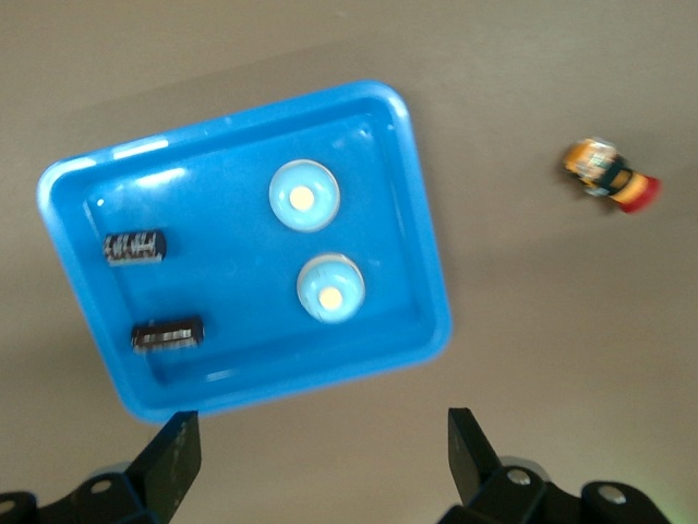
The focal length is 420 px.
Question: If the goal is to get the capacitors located at (x=135, y=246) nearer the photo's vertical midline, should I tap its left or right side? Return JSON.
Answer: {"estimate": "left"}

Question: Sorting the image centre and the capacitors located at (x=135, y=246) by x ascending, which comes first, the centre or the object? Return JSON.
Answer: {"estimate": "the object"}

